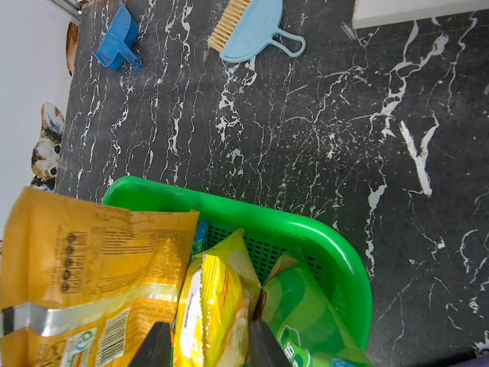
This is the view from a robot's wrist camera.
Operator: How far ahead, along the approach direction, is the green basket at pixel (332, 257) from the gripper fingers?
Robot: About 11.8 cm
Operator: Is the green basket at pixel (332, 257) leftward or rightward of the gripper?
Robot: Right
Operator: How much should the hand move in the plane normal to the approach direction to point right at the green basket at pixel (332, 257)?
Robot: 11.2 cm to the right, then 6.5 cm down
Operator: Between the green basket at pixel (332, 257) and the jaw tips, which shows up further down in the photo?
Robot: The jaw tips
